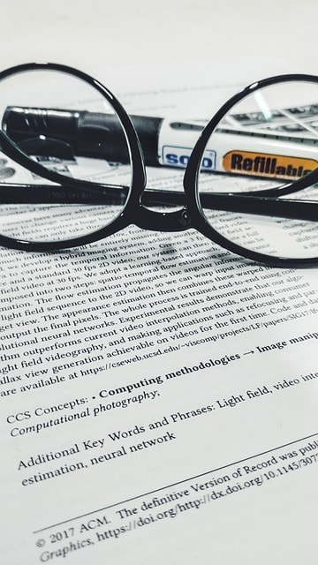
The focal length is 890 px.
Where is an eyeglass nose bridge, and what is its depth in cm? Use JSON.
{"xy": [163, 219], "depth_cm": 30.0}
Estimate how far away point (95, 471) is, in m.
0.231
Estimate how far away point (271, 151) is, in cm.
33.1
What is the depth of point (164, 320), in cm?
26.7
